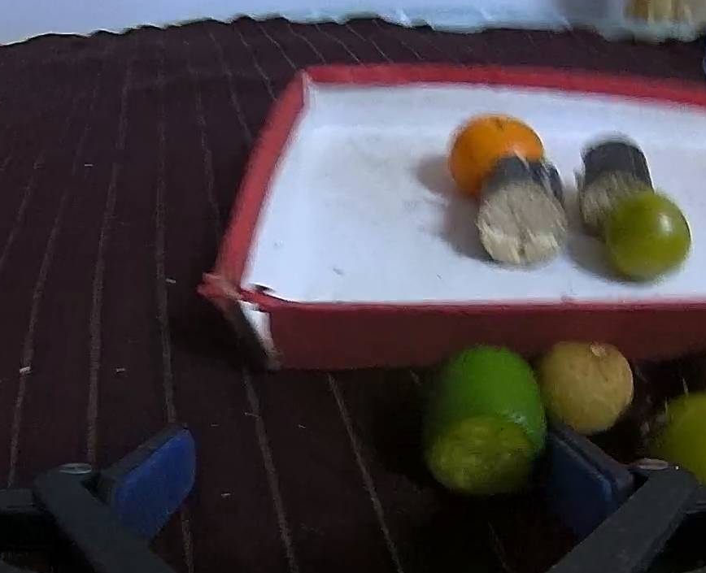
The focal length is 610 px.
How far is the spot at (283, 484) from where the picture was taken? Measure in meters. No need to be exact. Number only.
0.15
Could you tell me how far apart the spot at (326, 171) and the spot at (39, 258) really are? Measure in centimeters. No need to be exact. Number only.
14
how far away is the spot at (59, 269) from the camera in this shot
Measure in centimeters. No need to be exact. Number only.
23
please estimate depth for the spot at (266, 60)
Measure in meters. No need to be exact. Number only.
0.45
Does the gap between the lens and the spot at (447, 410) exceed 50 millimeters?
yes
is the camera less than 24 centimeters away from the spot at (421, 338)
yes
